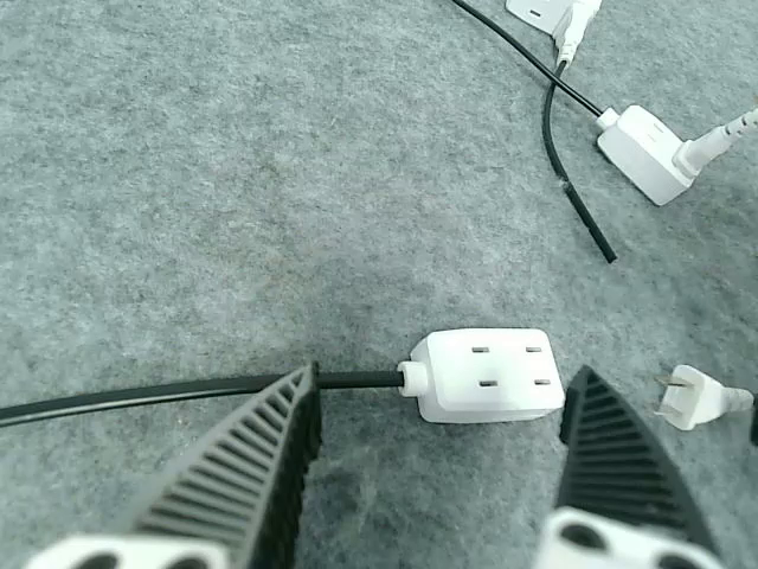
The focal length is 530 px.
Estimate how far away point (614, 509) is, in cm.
8.5
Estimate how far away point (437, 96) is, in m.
0.268
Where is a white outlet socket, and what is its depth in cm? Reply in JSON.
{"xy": [486, 375], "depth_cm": 17.8}
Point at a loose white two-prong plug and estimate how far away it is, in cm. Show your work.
Position in the image: (689, 400)
Edges: (696, 426), (715, 380)
Size in the image = sqrt((715 - 696)^2 + (426 - 380)^2) = 50 px
Actual size: about 2.0 cm
Depth = focal length * actual size / size in the image = 530 * 2.0 / 50 = 21.2 cm
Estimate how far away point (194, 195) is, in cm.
19.8
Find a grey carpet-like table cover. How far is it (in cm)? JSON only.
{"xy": [238, 178], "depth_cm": 20.7}
